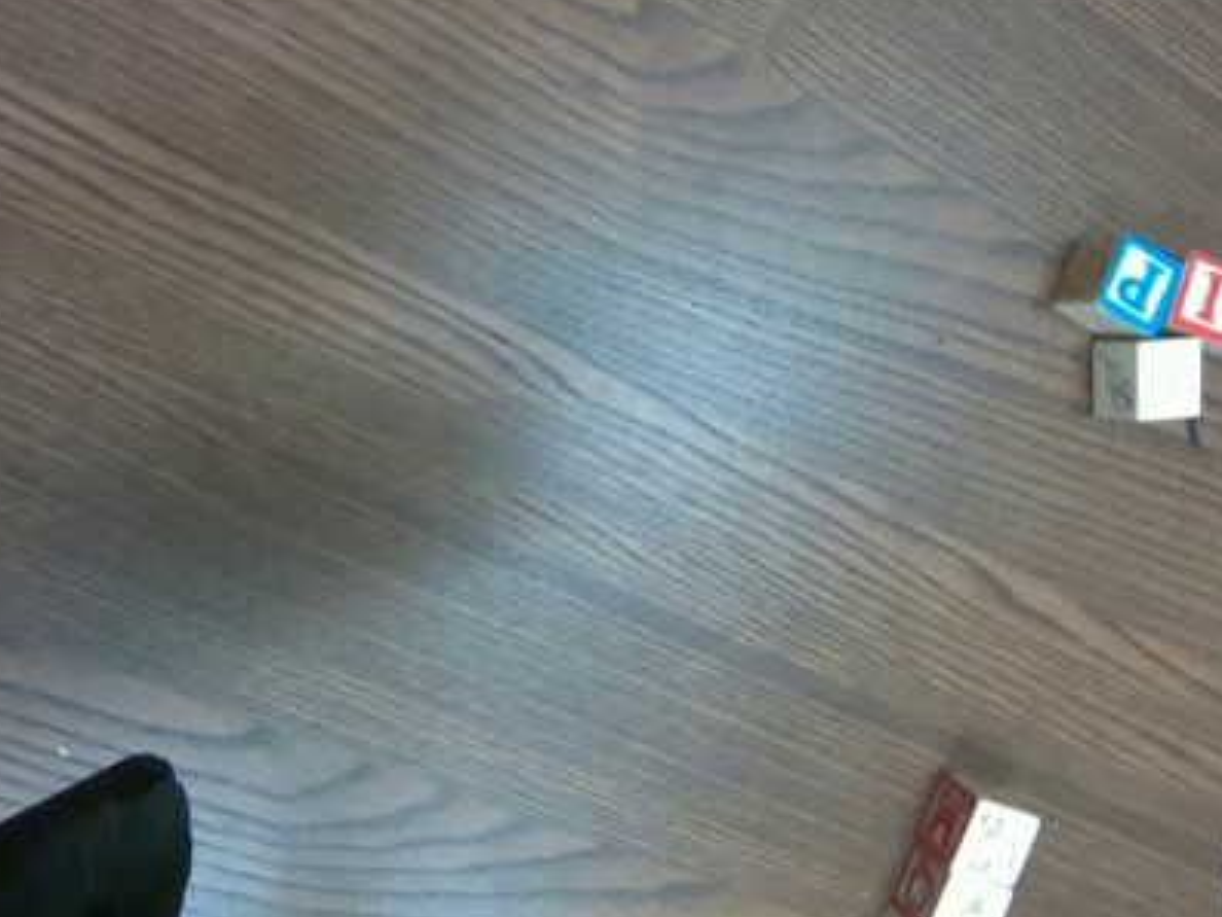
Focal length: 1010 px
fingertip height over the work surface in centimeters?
I'd estimate 26.8 cm.
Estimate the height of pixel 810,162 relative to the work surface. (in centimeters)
Its height is 0.0 cm.
